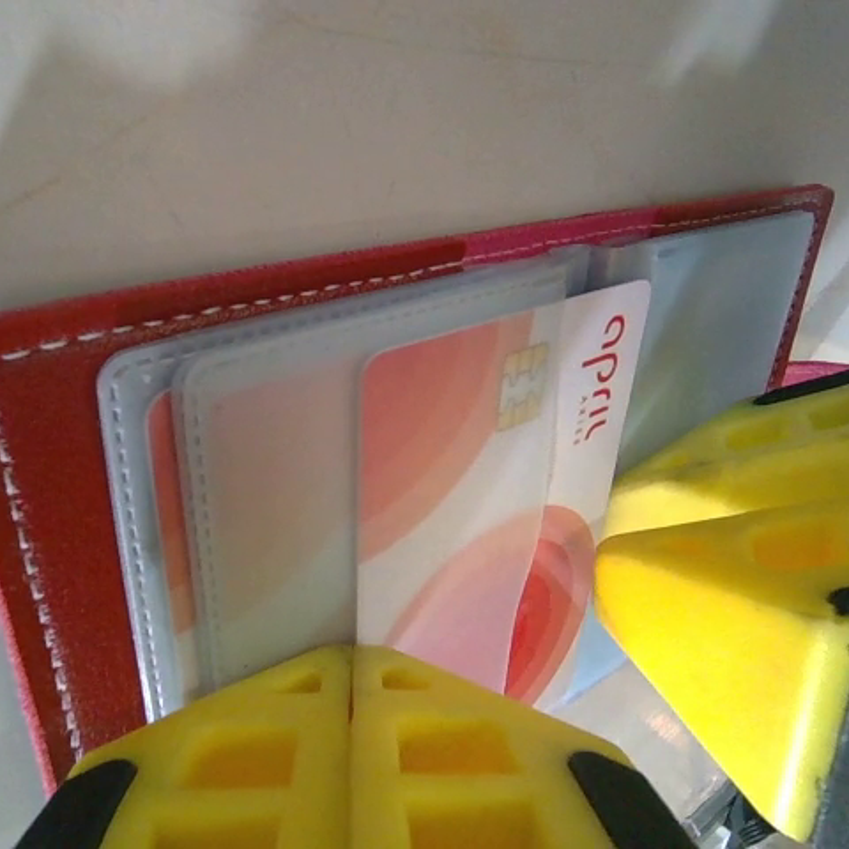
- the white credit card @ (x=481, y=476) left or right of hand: Right
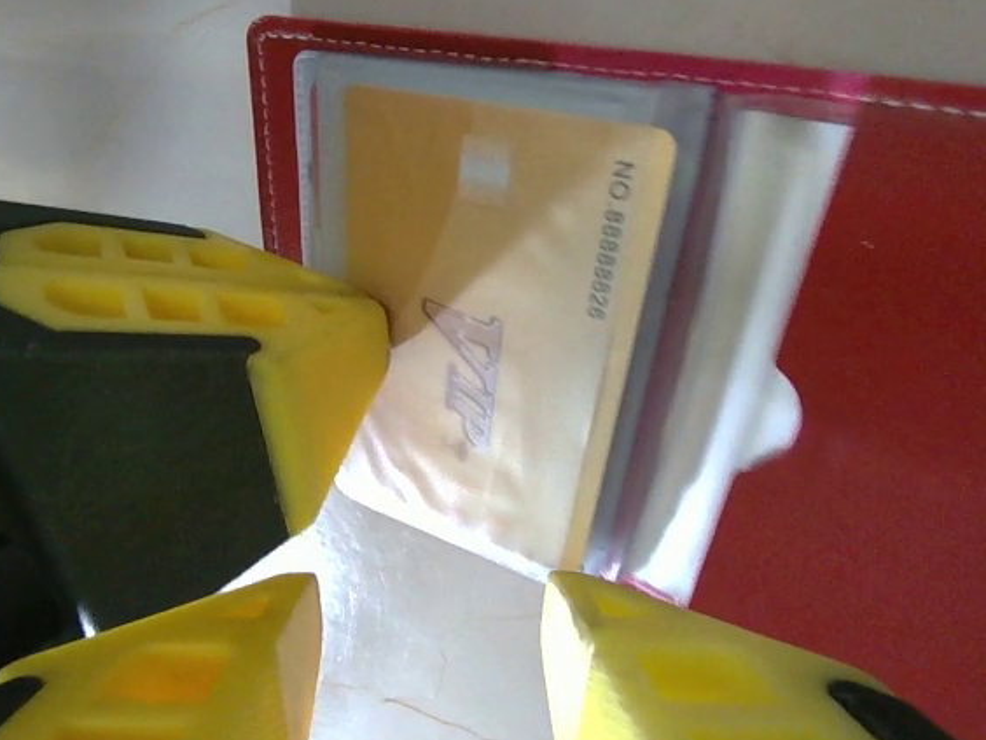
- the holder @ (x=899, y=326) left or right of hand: Right
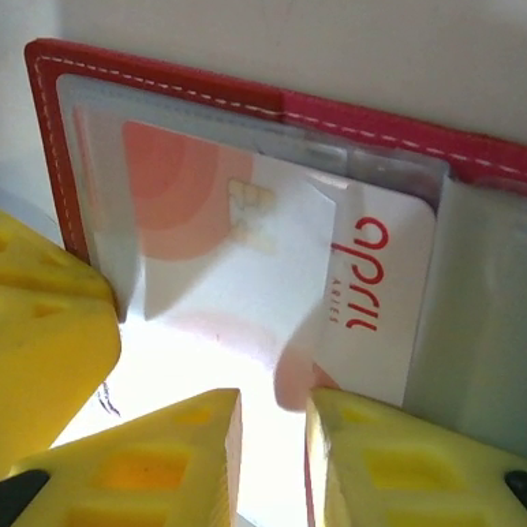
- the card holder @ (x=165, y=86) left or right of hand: Left
